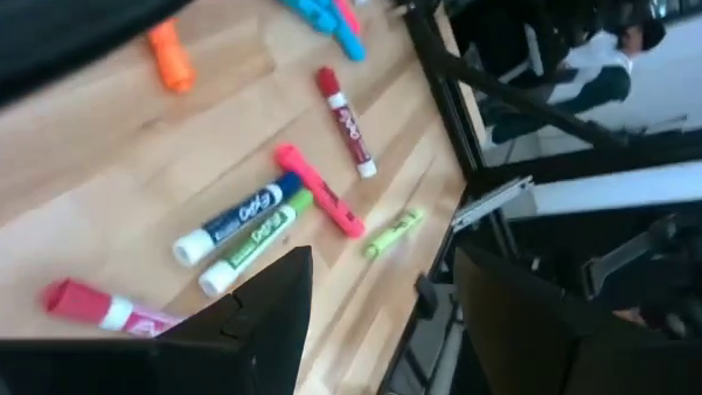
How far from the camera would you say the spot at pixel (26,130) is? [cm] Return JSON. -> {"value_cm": 19.2}
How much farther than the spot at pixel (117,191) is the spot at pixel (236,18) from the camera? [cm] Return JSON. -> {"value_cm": 8.6}
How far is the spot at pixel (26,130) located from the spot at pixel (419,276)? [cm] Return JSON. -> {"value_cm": 41.2}
